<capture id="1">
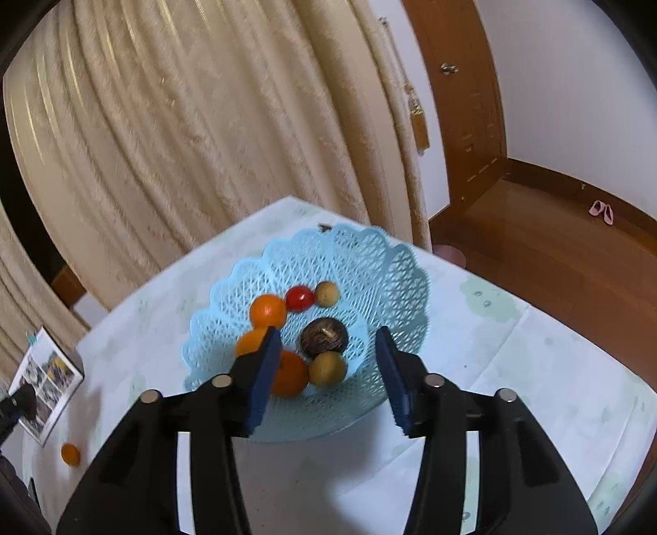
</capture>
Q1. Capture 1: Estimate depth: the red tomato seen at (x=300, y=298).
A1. 9.7 inches

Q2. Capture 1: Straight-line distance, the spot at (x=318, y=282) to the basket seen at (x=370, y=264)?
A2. 2.5 inches

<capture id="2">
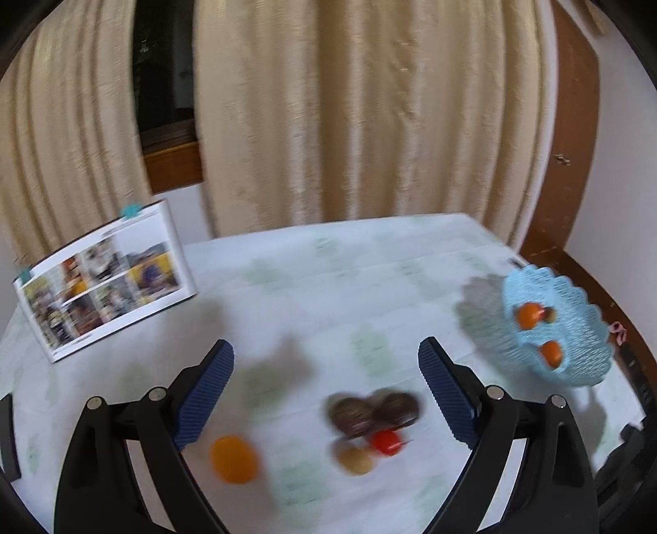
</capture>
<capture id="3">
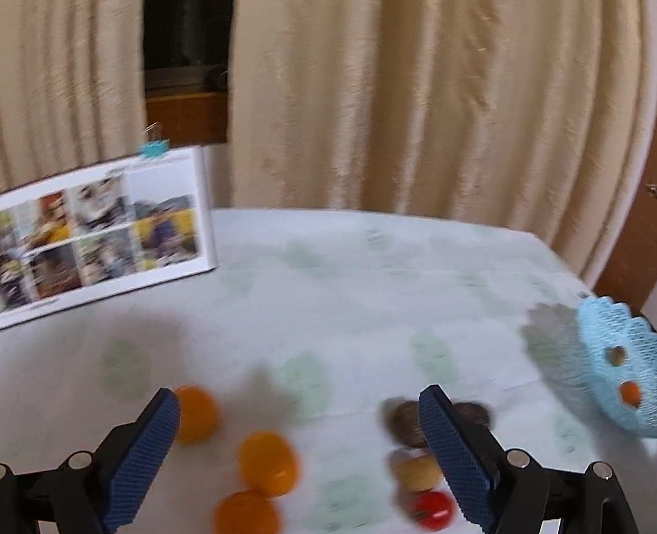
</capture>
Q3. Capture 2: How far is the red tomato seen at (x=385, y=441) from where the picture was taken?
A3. 6.6 inches

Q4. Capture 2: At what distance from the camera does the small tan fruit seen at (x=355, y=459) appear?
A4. 6.2 inches

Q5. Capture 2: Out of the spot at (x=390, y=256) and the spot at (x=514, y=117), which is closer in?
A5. The spot at (x=390, y=256)

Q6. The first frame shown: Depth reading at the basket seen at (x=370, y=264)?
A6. 9.3 inches

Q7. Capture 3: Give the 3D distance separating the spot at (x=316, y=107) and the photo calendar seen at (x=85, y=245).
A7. 18.1 inches

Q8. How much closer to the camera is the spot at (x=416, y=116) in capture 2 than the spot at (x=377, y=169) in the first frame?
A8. 11.7 inches

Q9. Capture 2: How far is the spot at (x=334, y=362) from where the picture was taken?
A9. 10.0 inches

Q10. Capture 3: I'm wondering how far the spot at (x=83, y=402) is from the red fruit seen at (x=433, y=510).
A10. 10.6 inches

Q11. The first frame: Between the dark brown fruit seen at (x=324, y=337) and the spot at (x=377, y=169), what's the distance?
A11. 29.5 inches

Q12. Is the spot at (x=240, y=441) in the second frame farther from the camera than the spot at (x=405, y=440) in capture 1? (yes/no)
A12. Yes

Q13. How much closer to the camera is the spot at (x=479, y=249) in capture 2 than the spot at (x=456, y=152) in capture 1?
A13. 32.1 inches

